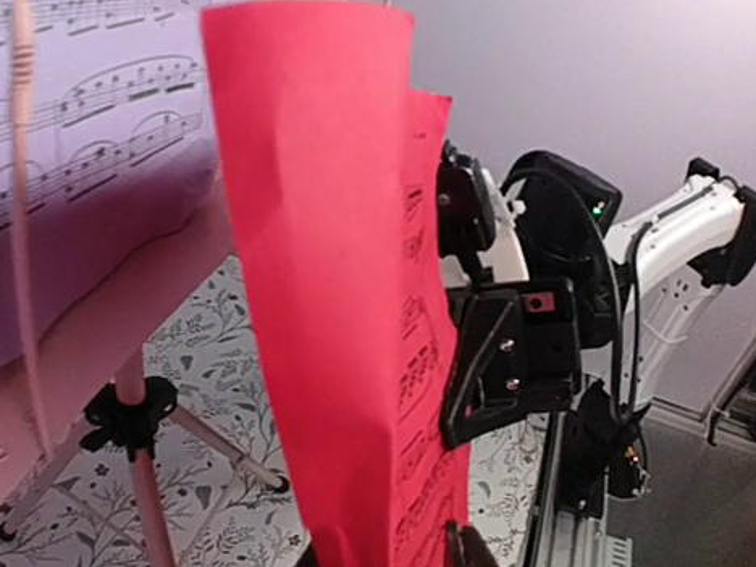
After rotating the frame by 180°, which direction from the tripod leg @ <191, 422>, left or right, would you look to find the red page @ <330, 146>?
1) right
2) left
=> 2) left
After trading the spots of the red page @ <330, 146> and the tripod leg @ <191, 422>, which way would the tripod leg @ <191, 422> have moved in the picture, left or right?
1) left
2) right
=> 2) right
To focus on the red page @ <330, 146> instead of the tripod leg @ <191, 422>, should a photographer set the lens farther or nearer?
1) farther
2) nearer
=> 2) nearer
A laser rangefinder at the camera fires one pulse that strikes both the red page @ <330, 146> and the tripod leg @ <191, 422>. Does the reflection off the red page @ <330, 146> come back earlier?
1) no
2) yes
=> 2) yes
